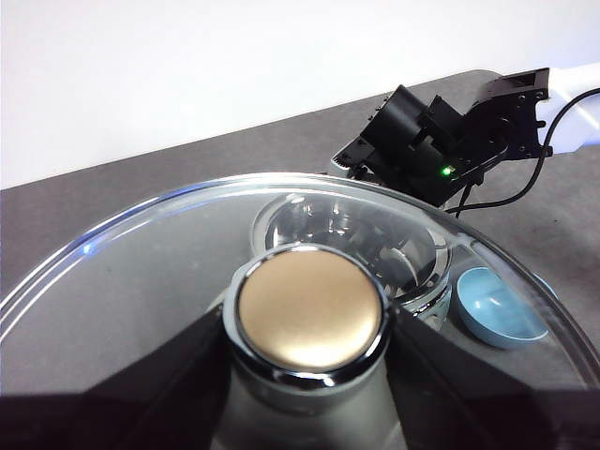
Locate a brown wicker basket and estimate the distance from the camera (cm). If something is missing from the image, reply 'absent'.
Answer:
absent
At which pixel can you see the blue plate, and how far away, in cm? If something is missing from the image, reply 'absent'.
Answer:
(x=496, y=305), 53.3 centimeters
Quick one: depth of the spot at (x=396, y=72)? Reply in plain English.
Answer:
In this image, the depth of the spot at (x=396, y=72) is roughly 106.7 centimeters.
